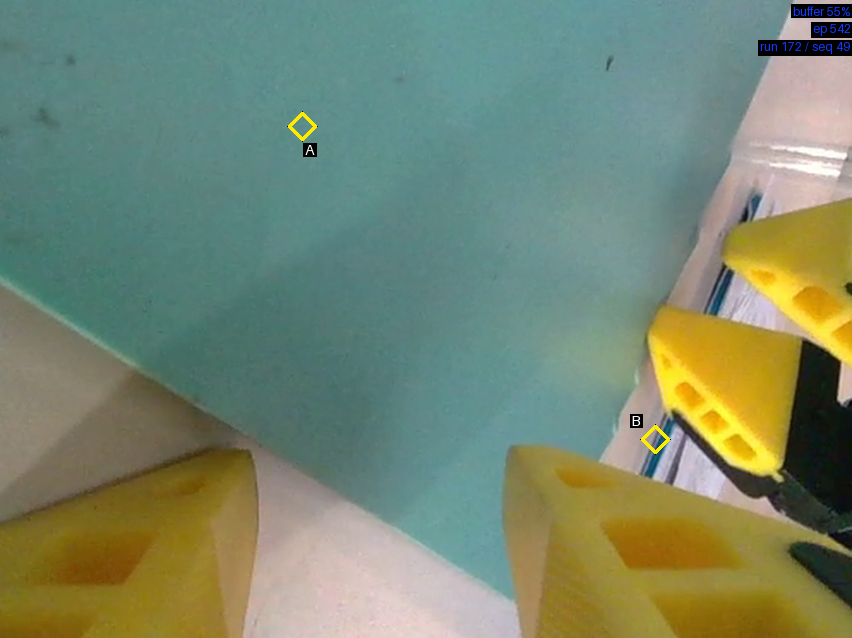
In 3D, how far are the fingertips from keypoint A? 4.9 cm
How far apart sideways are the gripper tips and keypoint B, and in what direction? right: 12.7 cm
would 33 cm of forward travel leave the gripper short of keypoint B no
